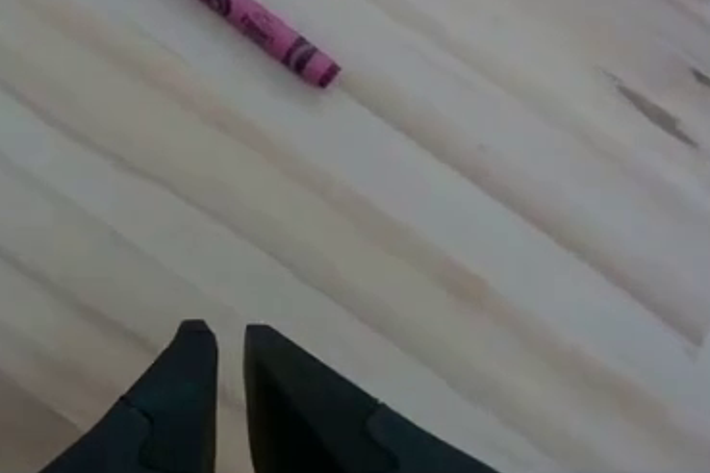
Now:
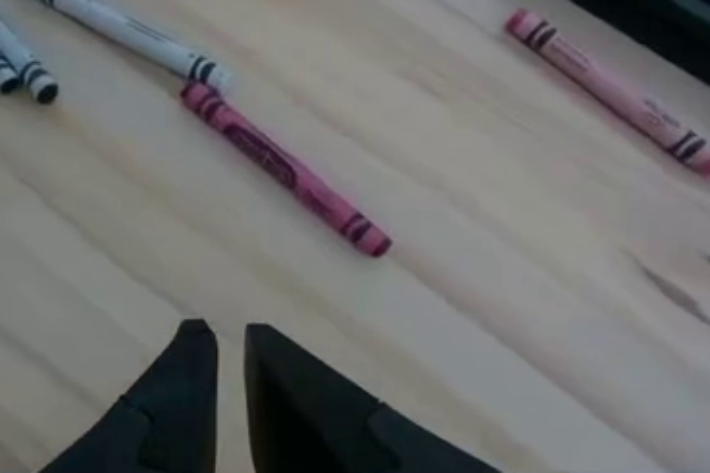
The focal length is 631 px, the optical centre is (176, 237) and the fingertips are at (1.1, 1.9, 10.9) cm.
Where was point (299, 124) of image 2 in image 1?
out of view
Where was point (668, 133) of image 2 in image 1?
out of view
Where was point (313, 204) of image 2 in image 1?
[250, 32]
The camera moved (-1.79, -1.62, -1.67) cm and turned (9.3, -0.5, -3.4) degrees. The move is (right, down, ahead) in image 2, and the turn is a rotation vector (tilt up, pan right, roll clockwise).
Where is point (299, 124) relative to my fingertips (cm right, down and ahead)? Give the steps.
In image 1: out of view, so can't triangulate
Estimated depth ≈ 20.8 cm
Right of the camera = (x - centre x) × depth / focal length = (299 - 176) × 20.8 / 631 = 4.1 cm
Down from the camera = (y - centre y) × depth / focal length = (124 - 237) × 20.8 / 631 = -3.7 cm
Offset = (right, down, depth) - fingertips = (4.1, -3.7, 20.8) - (1.1, 1.9, 10.9) = (3.0, -5.6, 9.9) cm
Would closing now pinch that exact spot? no
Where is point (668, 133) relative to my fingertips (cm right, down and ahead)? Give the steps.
In image 1: out of view, so can't triangulate
Estimated depth ≈ 21.0 cm
Right of the camera ≈ 16.6 cm
Down from the camera ≈ -3.5 cm
Offset = (right, down, depth) - fingertips = (16.6, -3.5, 21.0) - (1.1, 1.9, 10.9) = (15.5, -5.4, 10.1) cm
Would closing now pinch that exact spot? no
